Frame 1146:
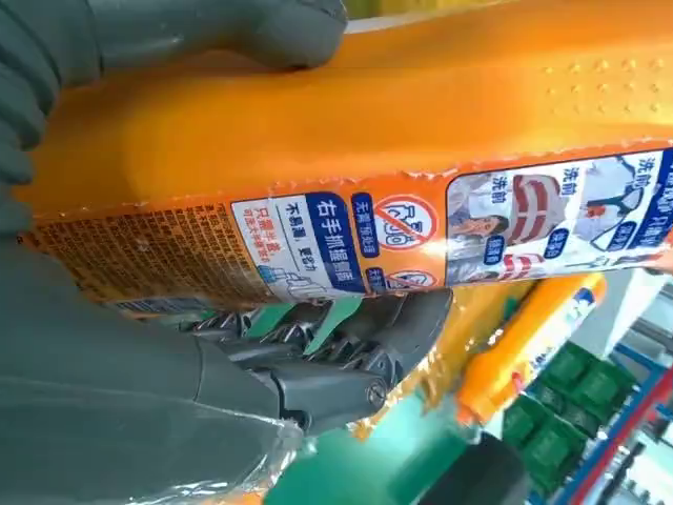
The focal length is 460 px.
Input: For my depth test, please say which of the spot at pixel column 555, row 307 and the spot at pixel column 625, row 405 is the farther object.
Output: the spot at pixel column 625, row 405
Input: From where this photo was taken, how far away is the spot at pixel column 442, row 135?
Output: ~9.2 cm
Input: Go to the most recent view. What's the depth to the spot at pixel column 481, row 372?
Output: ~58.1 cm
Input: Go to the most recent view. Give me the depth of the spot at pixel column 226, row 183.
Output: ~10.1 cm
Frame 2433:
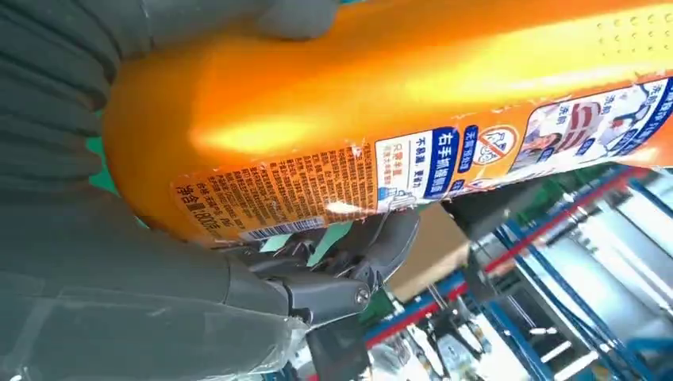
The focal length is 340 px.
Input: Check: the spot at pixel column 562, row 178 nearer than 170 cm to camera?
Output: no
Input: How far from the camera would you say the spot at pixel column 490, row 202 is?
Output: ~79.3 cm
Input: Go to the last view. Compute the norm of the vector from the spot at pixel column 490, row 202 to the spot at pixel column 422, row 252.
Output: ~19.7 cm
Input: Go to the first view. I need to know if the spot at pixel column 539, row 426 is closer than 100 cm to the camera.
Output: no
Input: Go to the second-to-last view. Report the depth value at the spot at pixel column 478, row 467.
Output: ~76.9 cm
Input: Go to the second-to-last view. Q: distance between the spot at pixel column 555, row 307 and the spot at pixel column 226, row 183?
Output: ~61.9 cm
